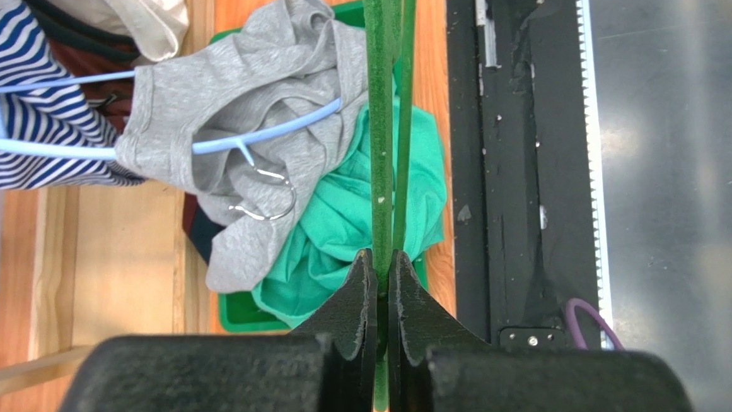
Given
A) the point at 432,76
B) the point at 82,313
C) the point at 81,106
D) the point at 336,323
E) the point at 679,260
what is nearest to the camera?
the point at 336,323

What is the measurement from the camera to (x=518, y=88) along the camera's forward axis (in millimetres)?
480

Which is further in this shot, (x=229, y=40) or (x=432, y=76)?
(x=432, y=76)

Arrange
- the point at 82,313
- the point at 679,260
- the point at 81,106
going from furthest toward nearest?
the point at 82,313
the point at 679,260
the point at 81,106

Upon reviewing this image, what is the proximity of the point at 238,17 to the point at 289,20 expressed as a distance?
6.47 inches

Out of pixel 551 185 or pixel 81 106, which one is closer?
pixel 81 106

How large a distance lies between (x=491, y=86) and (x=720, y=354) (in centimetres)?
37.6

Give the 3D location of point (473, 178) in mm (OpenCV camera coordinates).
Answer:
(131, -34, 493)

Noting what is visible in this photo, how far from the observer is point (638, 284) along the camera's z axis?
1.384 feet

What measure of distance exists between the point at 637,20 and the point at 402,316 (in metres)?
0.530

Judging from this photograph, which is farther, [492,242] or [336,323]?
[492,242]

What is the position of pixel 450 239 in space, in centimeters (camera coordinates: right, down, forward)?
(10.2, 4.0, 48.7)

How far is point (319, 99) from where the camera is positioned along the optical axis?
42.2 cm

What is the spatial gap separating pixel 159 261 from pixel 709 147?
69.1 cm

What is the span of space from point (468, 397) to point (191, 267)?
55.1 centimetres

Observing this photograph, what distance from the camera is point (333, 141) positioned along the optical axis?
1.298 feet

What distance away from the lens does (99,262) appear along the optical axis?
0.607 m

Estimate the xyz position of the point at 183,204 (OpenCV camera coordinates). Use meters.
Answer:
(-0.225, -0.002, 0.518)

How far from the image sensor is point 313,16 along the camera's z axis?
0.473 m

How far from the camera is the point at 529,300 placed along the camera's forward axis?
0.450m

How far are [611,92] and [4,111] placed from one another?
1.906 feet

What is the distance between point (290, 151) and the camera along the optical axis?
14.88 inches

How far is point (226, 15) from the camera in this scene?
603mm
